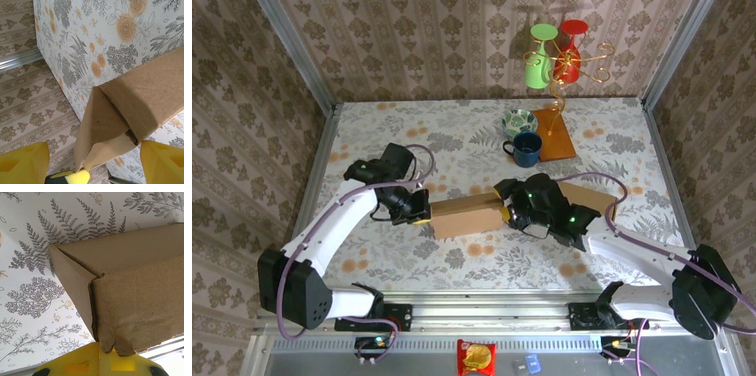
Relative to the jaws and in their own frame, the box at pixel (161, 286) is 0.03 m to the right, 0.04 m up and 0.01 m forward.
